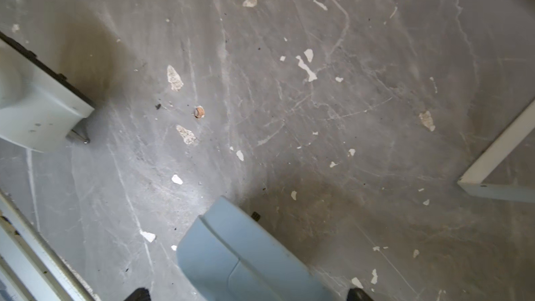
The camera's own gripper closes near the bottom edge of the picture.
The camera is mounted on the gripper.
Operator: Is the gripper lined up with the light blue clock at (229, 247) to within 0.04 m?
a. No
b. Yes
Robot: b
